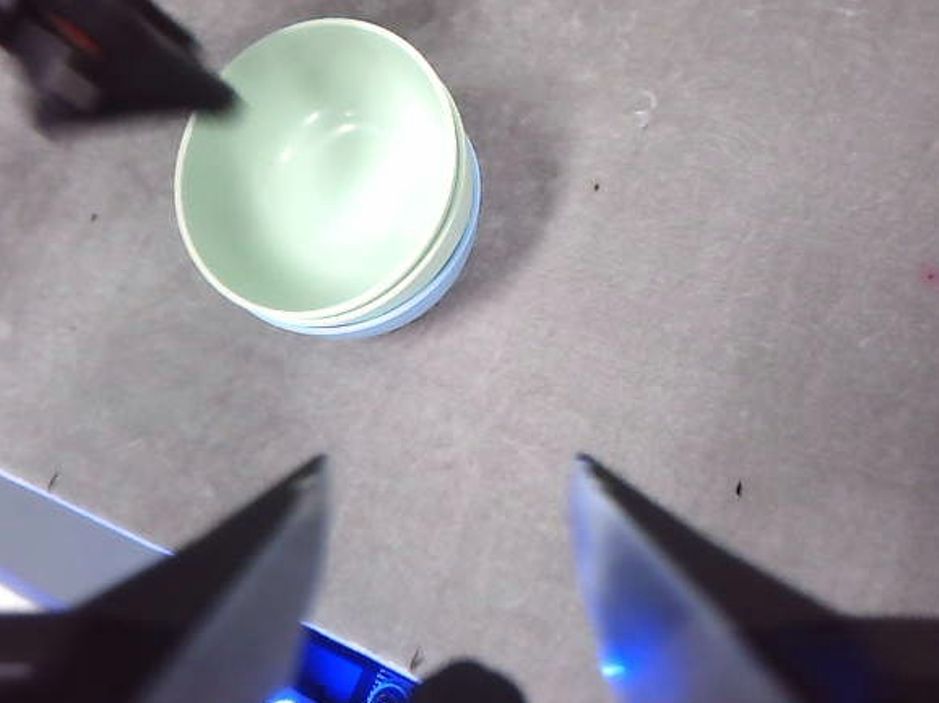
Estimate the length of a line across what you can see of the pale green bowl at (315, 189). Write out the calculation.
Actual span ≈ 13.5 cm
Edges: (232, 300), (404, 42)
Span in pixels = sqrt((404 - 232)^2 + (300 - 42)^2) = 310 px
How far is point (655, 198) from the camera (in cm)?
37.5
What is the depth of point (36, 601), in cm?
38.3
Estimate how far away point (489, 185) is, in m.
0.40
